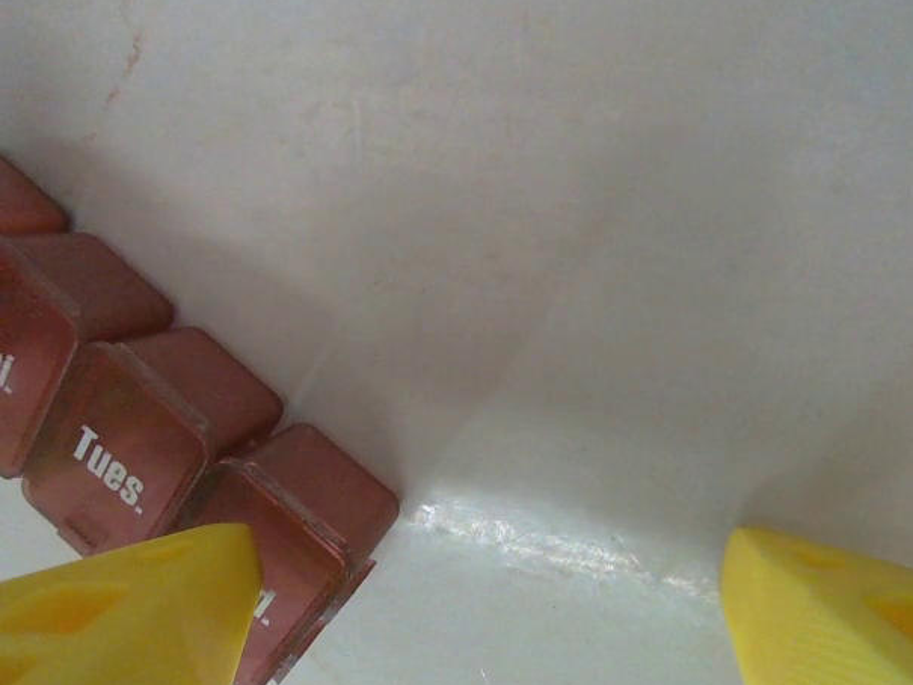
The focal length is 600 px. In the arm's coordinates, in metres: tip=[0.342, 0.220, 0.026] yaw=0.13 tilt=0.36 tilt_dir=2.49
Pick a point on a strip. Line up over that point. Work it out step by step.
Strip: at (130, 433)
Where the gripper would land: (502, 525)
Error right in the picture ≈ -0.055 m
Error up in the picture ≈ 0.018 m
Picture right, in the arm's axes = (cos(yaw), sin(yaw)) = (cos(0.13), sin(0.13)) = (0.992, 0.130)
Picture up, in the arm's axes = (-sin(yaw), cos(yaw)) = (-0.130, 0.992)
Move = error right * picture right + error up * picture up = -0.055 * (0.992, 0.130) + 0.018 * (-0.130, 0.992) = (-0.057, 0.011) m
Goal = tip + move = (0.342, 0.220) + (-0.057, 0.011) = (0.285, 0.231) m
Distance to move = sqrt((-0.057)^2 + 0.011^2) = 0.058 m
Lined up before the move (within 0.02 m)? 0.058 >= 0.02, so no
